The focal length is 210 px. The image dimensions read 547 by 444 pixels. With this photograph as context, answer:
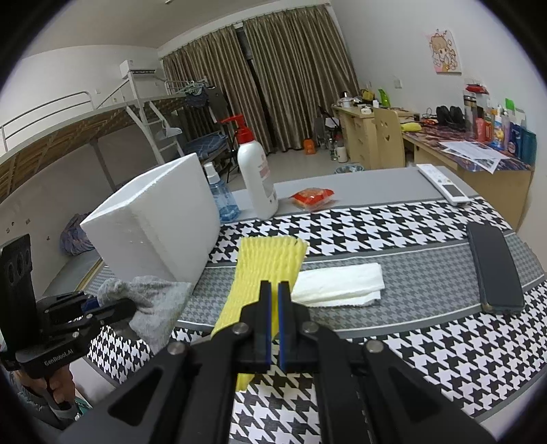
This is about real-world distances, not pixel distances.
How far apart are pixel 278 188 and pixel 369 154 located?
4.692 ft

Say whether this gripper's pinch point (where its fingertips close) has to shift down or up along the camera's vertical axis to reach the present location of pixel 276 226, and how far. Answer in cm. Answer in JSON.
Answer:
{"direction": "up", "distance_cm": 4.7}

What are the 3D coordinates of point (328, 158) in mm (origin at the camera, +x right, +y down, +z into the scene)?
(786, -1064, 2809)

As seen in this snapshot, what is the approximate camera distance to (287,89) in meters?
2.95

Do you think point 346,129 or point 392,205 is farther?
point 346,129

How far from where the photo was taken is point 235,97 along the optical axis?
313.3 cm

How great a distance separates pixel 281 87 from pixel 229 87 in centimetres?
92.8

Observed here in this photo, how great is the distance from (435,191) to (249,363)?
0.45 metres

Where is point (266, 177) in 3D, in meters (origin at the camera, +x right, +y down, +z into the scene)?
(-0.013, -0.098, 0.367)

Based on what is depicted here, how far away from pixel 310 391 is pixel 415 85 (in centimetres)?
202.9

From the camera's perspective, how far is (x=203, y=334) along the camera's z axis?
0.726ft

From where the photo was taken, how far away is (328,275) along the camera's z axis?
0.23 m

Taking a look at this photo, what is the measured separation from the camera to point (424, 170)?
375mm

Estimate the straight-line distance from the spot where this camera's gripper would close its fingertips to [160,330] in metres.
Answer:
0.11

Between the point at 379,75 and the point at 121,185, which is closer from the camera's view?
the point at 379,75

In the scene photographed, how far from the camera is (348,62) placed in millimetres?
2461

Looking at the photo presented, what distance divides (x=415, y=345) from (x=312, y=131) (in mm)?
3776

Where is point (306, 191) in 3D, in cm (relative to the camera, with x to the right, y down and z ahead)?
(6.4, -8.2, 40.2)

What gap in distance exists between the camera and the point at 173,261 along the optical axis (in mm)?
253

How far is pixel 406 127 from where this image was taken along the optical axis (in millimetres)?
733

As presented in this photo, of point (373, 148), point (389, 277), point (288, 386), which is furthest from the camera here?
point (373, 148)

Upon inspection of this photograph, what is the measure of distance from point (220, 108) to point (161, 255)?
11.962 feet

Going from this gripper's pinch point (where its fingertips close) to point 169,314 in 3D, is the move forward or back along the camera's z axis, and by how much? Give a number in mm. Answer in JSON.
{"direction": "forward", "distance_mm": 27}

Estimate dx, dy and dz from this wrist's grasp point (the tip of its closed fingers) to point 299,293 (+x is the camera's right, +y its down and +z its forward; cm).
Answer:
(2.7, 3.1, 9.9)

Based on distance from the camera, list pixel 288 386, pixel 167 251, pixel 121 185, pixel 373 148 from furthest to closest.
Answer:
pixel 121 185 → pixel 373 148 → pixel 167 251 → pixel 288 386

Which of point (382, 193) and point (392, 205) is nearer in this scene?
point (392, 205)

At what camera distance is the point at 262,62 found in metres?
2.70
